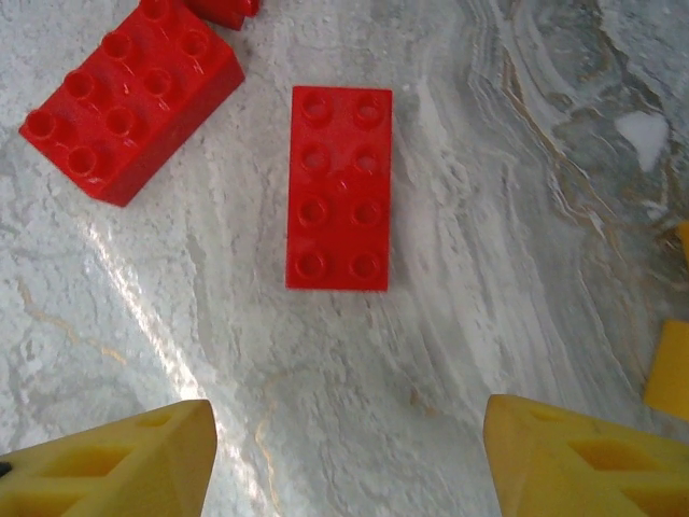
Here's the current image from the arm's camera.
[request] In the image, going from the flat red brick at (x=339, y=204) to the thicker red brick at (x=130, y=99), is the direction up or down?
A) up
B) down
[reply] A) up
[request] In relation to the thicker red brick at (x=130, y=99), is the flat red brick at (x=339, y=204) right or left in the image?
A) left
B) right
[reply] B) right
